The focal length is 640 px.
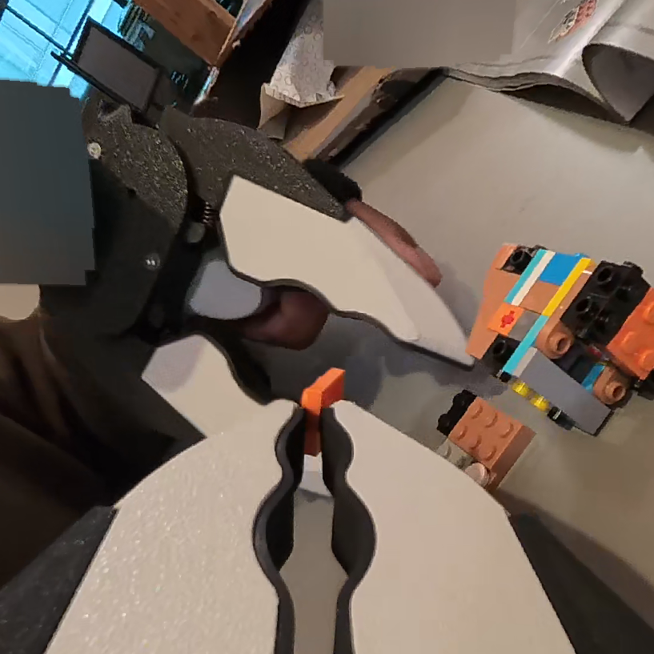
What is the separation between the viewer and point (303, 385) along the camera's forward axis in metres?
0.311

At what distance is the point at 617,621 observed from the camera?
74mm

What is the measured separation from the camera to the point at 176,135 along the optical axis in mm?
221

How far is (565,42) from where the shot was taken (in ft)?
0.836

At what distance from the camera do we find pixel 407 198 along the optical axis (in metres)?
0.342

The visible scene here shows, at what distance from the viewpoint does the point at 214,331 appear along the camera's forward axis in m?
0.222

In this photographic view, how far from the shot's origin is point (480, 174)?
29.5 cm
